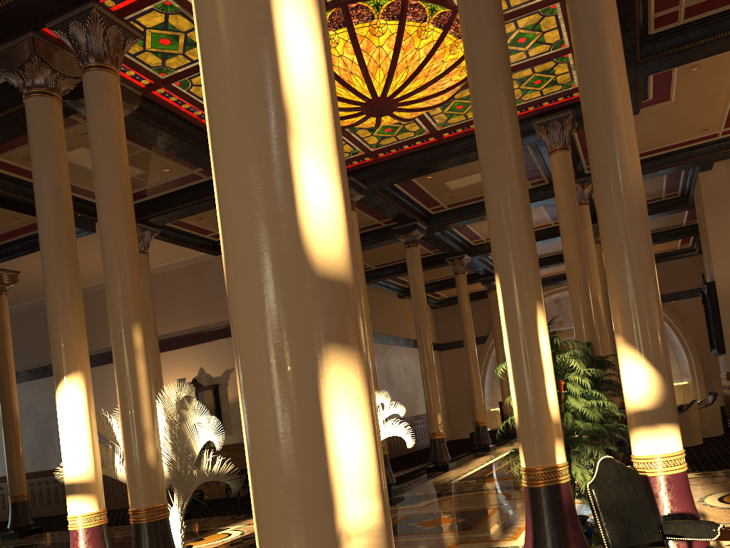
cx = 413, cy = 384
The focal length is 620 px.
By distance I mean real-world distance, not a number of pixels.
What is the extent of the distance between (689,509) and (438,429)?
33.6 feet

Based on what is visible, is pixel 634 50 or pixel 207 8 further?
pixel 634 50

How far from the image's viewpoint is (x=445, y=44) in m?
7.62

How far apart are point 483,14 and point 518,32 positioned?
383cm

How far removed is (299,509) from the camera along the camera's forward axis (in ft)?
4.79

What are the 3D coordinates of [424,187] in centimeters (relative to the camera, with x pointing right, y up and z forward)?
(17, 422, 1328)

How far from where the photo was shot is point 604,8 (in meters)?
4.50

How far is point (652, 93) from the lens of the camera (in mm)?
10435

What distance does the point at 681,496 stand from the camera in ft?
14.2

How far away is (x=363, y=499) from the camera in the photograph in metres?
1.51

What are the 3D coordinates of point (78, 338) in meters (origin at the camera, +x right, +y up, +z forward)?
(-3.52, 0.48, 6.48)

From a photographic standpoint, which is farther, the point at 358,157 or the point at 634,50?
the point at 358,157

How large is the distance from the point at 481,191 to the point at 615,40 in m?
9.76

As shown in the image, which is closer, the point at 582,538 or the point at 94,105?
the point at 582,538

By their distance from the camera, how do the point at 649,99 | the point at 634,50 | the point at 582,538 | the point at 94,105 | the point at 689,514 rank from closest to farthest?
the point at 689,514
the point at 582,538
the point at 94,105
the point at 634,50
the point at 649,99

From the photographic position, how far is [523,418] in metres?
4.72

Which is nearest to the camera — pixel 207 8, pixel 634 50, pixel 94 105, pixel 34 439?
pixel 207 8

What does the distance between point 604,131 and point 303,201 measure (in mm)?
3664

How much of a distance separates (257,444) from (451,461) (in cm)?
1547

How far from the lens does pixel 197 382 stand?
52.4 feet

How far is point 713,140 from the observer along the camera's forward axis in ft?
42.3

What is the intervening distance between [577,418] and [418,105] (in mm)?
5292

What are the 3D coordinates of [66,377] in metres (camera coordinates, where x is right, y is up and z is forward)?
(-3.58, 0.07, 6.39)
